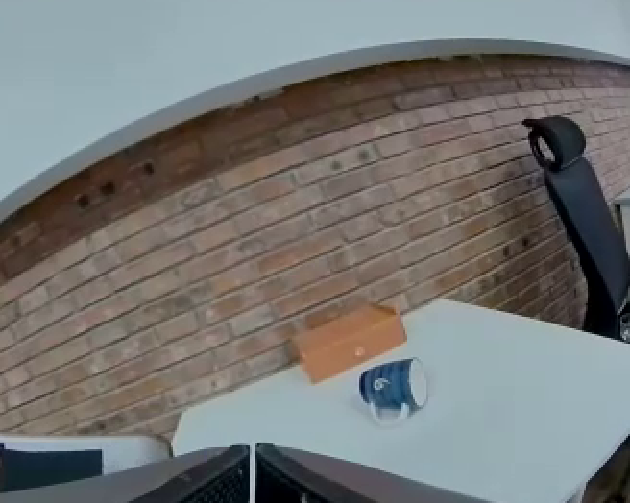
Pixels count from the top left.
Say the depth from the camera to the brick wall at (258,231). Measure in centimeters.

71.7 cm.

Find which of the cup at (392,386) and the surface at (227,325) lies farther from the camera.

The surface at (227,325).

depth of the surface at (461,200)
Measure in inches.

34.3 in.

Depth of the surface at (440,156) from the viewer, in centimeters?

86.1 cm.

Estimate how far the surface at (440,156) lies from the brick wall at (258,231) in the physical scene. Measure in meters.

0.578 m.

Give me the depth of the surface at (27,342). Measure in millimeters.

534 mm.

